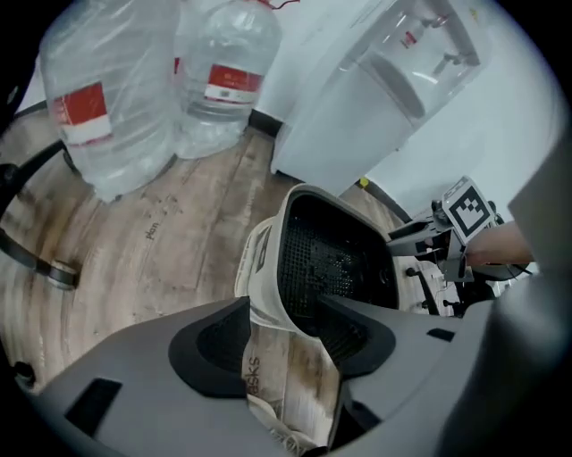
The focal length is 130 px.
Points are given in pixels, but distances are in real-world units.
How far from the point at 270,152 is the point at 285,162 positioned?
14.6cm

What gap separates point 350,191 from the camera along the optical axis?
0.69 metres

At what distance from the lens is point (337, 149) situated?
0.35m

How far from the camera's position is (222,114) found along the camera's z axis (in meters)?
0.30

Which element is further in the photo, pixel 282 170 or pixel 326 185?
pixel 326 185

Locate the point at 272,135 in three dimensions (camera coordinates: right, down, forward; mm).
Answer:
(-61, -450, 554)

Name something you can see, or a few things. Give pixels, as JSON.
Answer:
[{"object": "white water dispenser", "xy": [383, 80]}]

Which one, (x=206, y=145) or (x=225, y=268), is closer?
(x=225, y=268)

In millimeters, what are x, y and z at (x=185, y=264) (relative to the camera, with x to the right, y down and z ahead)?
(-194, 66, 224)

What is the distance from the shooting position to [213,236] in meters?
0.27

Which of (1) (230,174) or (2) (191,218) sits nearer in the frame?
(2) (191,218)

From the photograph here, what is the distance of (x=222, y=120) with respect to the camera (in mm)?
319

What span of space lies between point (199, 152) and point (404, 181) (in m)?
1.17

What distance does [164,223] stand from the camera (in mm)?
229

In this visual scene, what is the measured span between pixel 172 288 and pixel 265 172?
1.350ft

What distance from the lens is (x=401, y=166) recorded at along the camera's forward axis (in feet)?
2.11

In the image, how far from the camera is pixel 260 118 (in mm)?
496

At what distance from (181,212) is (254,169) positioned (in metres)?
0.26
